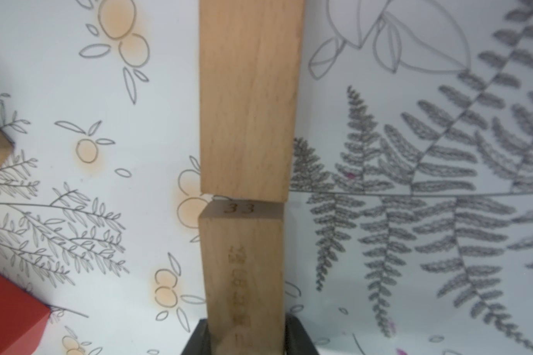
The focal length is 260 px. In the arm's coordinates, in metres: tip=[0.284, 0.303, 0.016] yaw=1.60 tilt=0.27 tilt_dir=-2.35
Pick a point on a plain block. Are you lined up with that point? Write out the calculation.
Plain block: pixel (243, 271)
Spot straight below the gripper: (246, 332)
Offset right in the picture ≈ 0.001 m
Offset up in the picture ≈ 0.029 m
Picture right, in the arm's axes = (cos(yaw), sin(yaw)) = (cos(1.60), sin(1.60)) = (-0.029, 1.000)
Picture up, in the arm's axes = (-sin(yaw), cos(yaw)) = (-1.000, -0.029)
Move = offset right * picture right + offset up * picture up = 0.001 * (-0.029, 1.000) + 0.029 * (-1.000, -0.029) = (-0.029, 0.000) m
Goal = tip + move = (0.284, 0.303) + (-0.029, 0.000) = (0.255, 0.303) m
Distance to move = sqrt((-0.029)^2 + 0.000^2) = 0.029 m
Lined up (within 0.02 m)? 0.029 >= 0.02, so no
